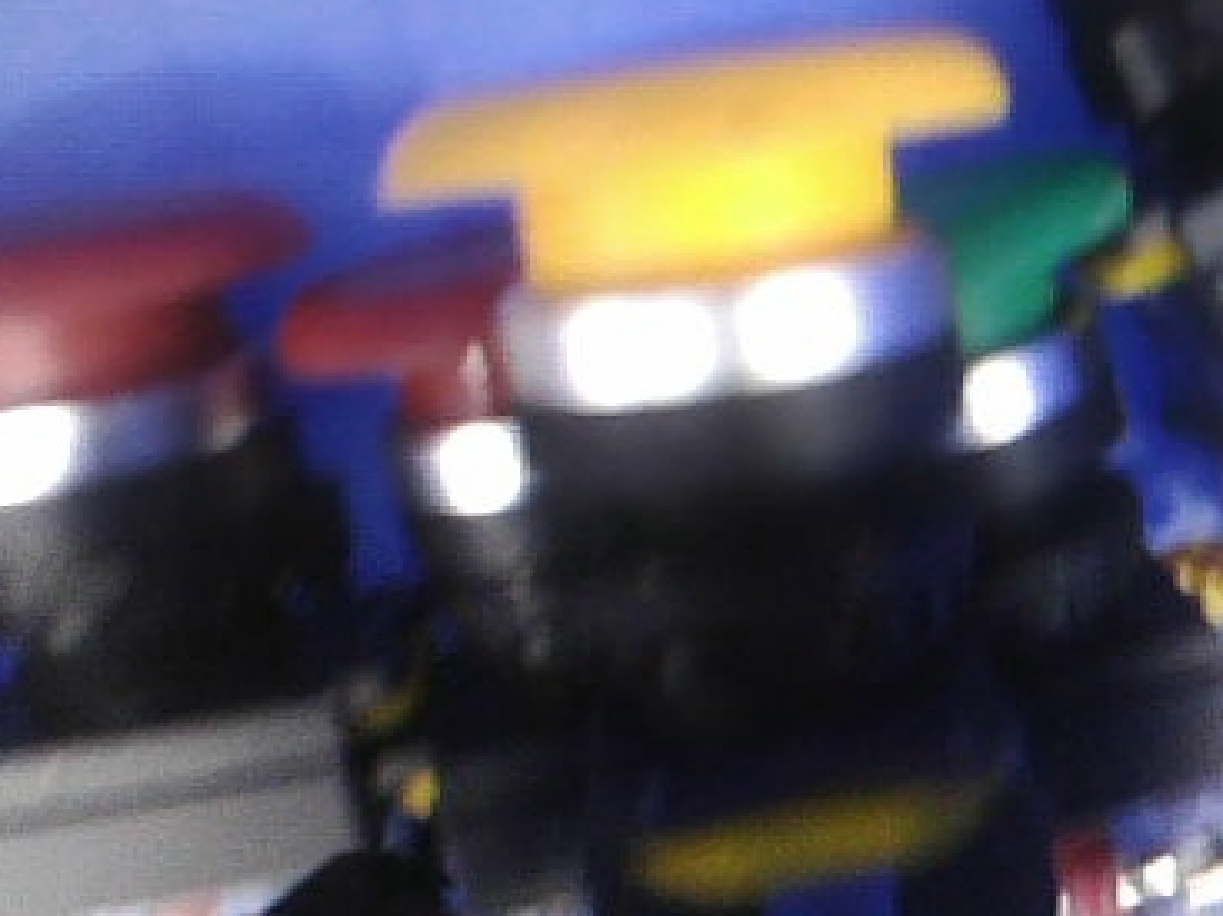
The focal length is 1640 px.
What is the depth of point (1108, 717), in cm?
13.3
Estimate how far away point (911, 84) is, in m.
0.093
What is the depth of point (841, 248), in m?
0.093
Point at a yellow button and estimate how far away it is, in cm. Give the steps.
Location: (718, 164)
Edges: (683, 61), (717, 279)
Size in the image = √((717 − 683)² + (279 − 61)²) = 221 px
Real size ≈ 1.3 cm
Distance = focal length × real size ÷ size in the image = 1640 × 1.3 ÷ 221 = 9.6 cm
